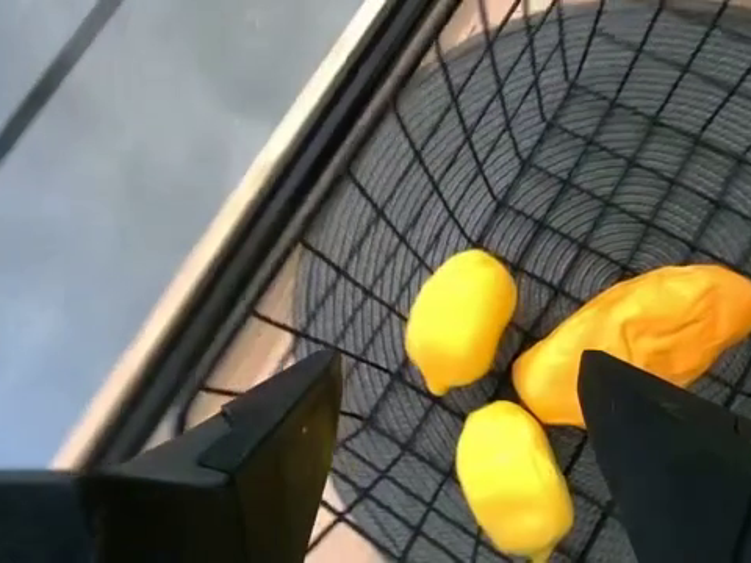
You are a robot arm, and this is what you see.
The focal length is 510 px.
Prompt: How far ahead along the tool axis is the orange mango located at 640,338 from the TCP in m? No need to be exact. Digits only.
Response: 0.10

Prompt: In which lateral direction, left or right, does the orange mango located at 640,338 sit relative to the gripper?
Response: right

